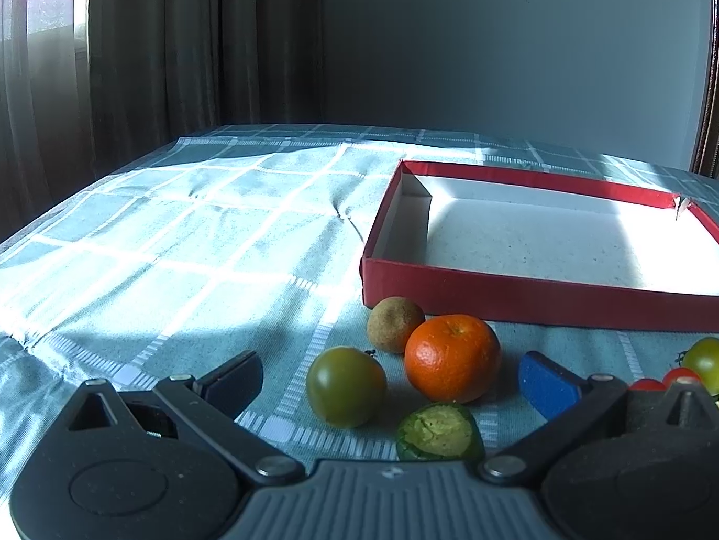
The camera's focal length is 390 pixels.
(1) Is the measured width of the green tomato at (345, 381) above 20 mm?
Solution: yes
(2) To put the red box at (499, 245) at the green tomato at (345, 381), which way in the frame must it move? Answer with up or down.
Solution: down
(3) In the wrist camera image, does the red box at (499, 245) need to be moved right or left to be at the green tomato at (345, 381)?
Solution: left
